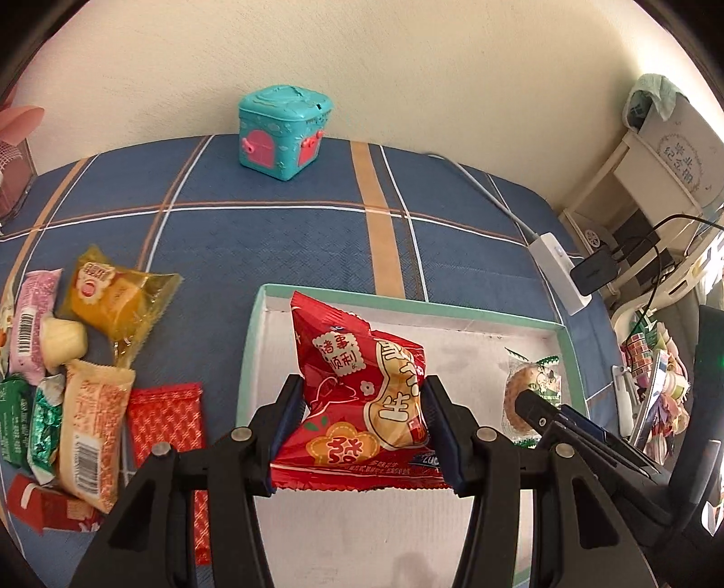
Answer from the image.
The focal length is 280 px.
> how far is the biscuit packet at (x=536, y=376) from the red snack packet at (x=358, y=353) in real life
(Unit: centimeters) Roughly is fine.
Around 15cm.
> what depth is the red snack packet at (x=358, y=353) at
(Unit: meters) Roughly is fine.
That's 0.10m.
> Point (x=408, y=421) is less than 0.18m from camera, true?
Yes
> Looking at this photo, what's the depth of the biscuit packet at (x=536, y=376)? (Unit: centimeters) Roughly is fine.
The depth is 17cm.
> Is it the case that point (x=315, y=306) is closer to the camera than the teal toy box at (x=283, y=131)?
Yes
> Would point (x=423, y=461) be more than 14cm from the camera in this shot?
No
